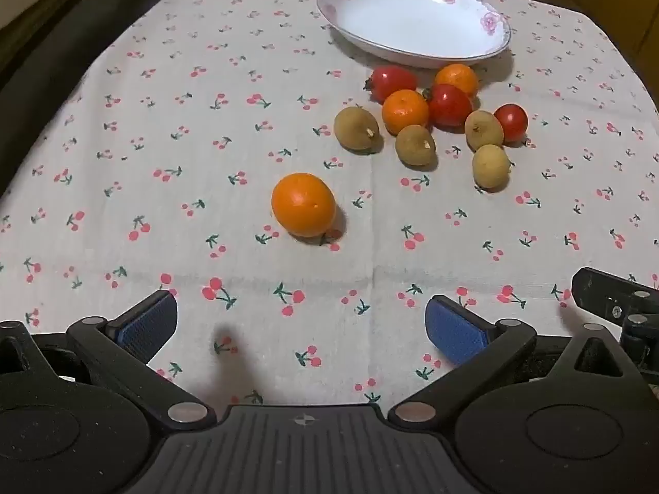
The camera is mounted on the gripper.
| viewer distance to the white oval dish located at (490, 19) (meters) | 0.322 |
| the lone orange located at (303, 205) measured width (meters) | 0.036 |
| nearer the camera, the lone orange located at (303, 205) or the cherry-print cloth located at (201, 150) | lone orange |
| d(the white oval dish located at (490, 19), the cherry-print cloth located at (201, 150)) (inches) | 12.0 |
